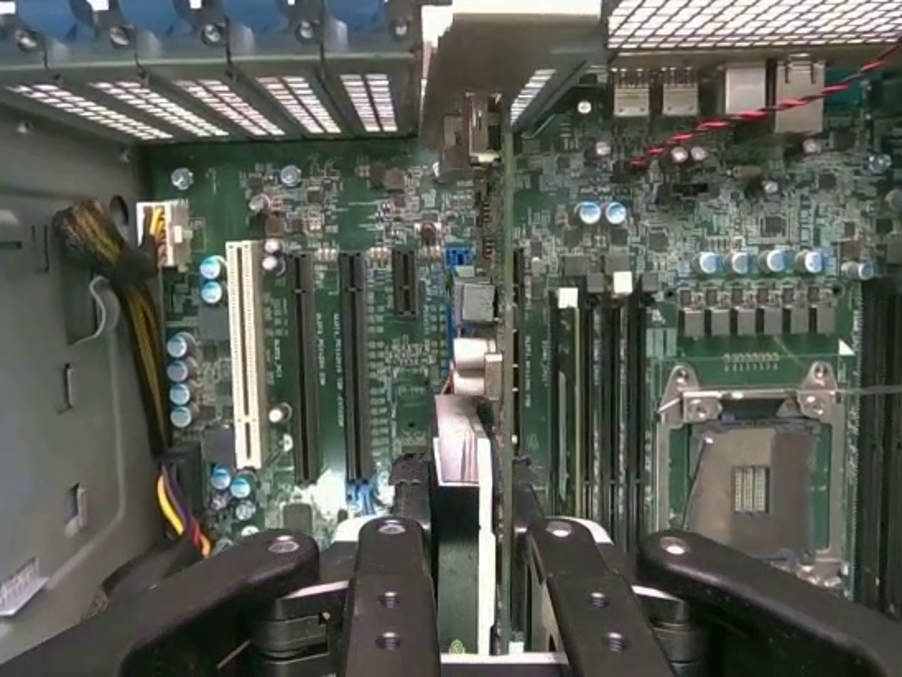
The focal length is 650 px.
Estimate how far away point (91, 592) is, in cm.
20.4
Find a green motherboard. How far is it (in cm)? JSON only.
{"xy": [756, 300], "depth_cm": 25.3}
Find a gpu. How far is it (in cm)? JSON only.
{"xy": [468, 432], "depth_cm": 13.9}
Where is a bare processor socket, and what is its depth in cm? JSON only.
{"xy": [756, 480], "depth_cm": 25.9}
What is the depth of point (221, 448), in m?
0.251
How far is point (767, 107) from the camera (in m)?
0.223
